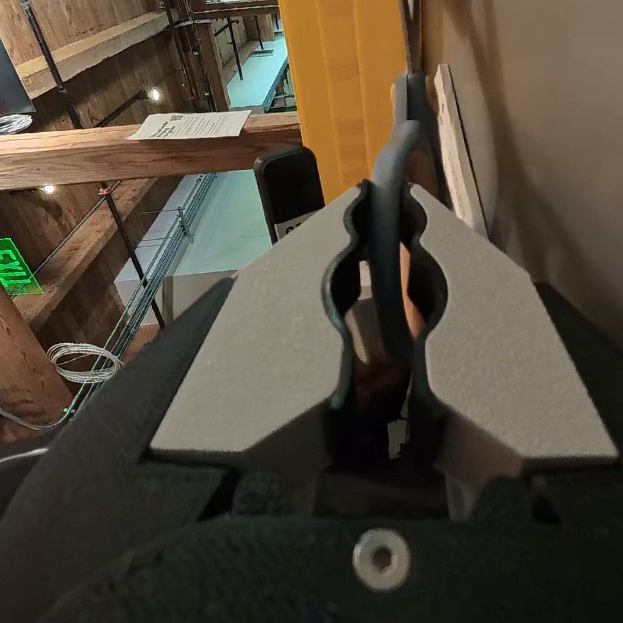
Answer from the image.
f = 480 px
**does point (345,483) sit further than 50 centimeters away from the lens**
No.

